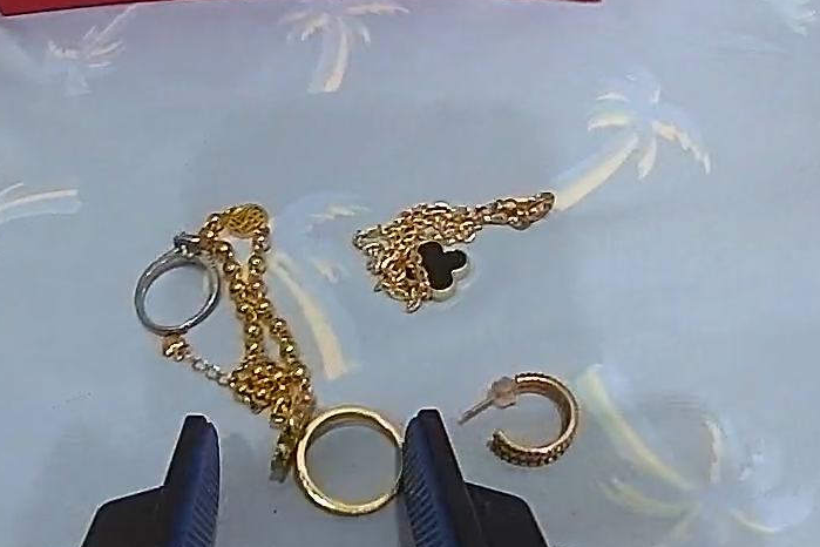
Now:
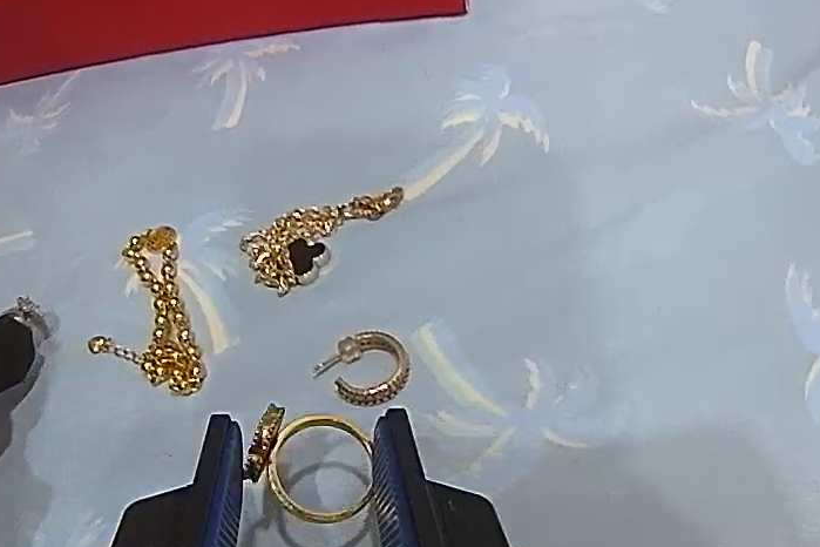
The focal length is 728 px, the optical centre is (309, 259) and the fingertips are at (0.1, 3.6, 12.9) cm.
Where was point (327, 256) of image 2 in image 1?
[468, 268]
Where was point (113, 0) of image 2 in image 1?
out of view
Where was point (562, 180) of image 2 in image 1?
[729, 209]
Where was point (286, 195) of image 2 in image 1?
[409, 189]
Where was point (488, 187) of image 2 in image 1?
[651, 207]
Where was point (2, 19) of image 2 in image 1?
out of view
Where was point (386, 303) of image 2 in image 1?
[546, 337]
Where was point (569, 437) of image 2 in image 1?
[757, 519]
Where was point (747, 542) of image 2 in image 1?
out of view
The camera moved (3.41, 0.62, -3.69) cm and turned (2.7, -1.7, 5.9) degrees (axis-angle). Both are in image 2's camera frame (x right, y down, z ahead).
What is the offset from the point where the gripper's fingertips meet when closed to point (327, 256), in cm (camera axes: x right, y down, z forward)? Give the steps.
Same point in image 1: (468, 268)
Lens distortion: small
Corrected for the turn = (468, 268) rotated by (-2.7, 1.7, -5.9) degrees = (493, 285)
Disparity in x = 493 - 327 = 166 px
Pixels from centre = 493 - 309 = 184 px
Depth = (focal length * move right - pixels from centre * move ahead) / disparity = (728 * 3.41 - 184 * (-3.69)) / 166 = (2482.48 - (-678.96)) / 166 = 3161.44 / 166 = 19.0 cm
Right of the camera = (x - centre x) * depth / focal length = (327 - 309) * 19.0 / 728 = 0.5 cm
Down from the camera = (y - centre y) * depth / focal length = (256 - 259) * 19.0 / 728 = -0.1 cm
Offset = (right, down, depth) - fingertips = (0.5, -0.1, 19.0) - (0.1, 3.6, 12.9) = (0.4, -3.7, 6.1) cm
Is that point where the fingertips would close? no
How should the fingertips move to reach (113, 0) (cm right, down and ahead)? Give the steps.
Same point in image 1: out of view, so can't triangulate
Depth ~ 26.3 cm
Right of the camera ~ -7.6 cm
Down from the camera ~ -10.1 cm
Offset = (right, down, depth) - fingertips = (-7.6, -10.1, 26.3) - (0.1, 3.6, 12.9) = (-7.7, -13.7, 13.4) cm
Is that point where the fingertips would close? no
